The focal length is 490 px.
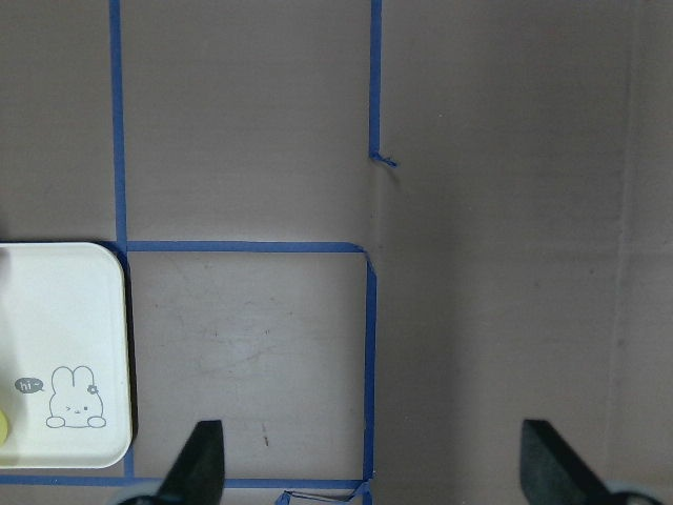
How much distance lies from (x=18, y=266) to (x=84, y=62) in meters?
0.204

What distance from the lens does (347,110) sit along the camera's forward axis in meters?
0.455

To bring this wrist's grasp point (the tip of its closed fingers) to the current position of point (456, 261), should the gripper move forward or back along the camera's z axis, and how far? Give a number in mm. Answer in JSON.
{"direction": "forward", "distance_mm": 309}

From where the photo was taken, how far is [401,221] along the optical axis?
46.5 centimetres

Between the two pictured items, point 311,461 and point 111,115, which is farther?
point 311,461

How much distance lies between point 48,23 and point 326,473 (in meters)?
0.504

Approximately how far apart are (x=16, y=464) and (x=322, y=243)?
1.245 ft

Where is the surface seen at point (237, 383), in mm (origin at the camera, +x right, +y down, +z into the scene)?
(-101, 127, 481)

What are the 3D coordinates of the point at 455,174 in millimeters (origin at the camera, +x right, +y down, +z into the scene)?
(110, -76, 460)

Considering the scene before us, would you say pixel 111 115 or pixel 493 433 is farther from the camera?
pixel 493 433

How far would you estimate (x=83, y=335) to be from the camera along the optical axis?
47.4 centimetres

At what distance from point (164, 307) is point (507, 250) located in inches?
13.20

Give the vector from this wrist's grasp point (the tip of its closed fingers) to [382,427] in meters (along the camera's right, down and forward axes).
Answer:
(0.030, 0.115, 0.325)

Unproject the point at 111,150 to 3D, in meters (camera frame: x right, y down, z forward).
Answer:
(-0.214, -0.097, 0.458)

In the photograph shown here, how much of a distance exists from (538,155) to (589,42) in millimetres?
111

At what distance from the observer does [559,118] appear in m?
0.456

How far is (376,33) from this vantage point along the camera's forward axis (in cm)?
44.8

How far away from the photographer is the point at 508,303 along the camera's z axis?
0.473m

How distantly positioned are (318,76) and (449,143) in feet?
0.451

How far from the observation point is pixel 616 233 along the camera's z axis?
0.466 meters

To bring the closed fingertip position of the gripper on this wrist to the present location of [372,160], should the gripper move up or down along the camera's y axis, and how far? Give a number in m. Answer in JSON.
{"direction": "up", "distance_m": 0.146}

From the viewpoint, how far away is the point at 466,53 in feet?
1.475

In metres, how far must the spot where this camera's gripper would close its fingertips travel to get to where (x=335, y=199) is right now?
0.322

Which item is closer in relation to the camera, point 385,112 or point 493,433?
point 385,112

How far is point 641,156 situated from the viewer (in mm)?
459
